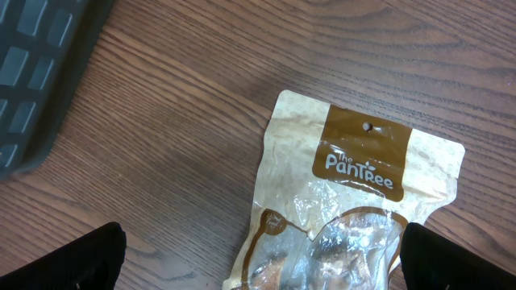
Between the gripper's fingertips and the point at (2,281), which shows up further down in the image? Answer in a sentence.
In the image, the point at (2,281) appears further down.
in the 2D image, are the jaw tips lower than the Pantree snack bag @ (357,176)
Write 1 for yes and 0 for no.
1.
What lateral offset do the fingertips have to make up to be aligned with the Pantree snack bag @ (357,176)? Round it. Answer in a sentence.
To line the gripper up with the Pantree snack bag @ (357,176), it needs to move 3 in right.
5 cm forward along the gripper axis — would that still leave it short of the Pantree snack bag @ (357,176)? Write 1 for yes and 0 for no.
1
